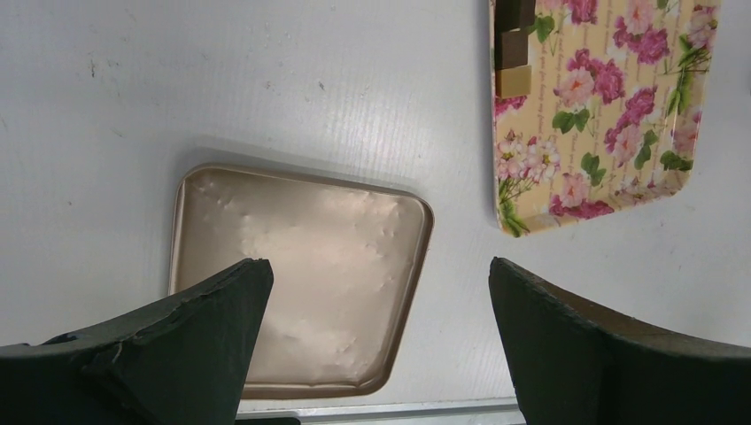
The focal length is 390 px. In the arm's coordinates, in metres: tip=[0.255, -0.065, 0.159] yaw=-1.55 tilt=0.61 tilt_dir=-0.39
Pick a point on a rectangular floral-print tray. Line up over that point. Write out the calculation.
Rectangular floral-print tray: at (595, 136)
Where the gripper would land: (327, 181)
Offset right in the picture ~ 0.237 m
Offset up in the picture ~ 0.024 m
Picture right, in the arm's axes = (cos(yaw), sin(yaw)) = (cos(-1.55), sin(-1.55)) = (0.021, -1.000)
Picture up, in the arm's axes = (-sin(yaw), cos(yaw)) = (1.000, 0.021)
Move = offset right * picture right + offset up * picture up = 0.237 * (0.021, -1.000) + 0.024 * (1.000, 0.021) = (0.029, -0.236) m
Goal = tip + move = (0.255, -0.065) + (0.029, -0.236) = (0.284, -0.301) m
Length of the move = sqrt(0.029**2 + (-0.236)**2) = 0.238 m
Lined up before the move (within 0.02 m)? 0.238 >= 0.02, so no
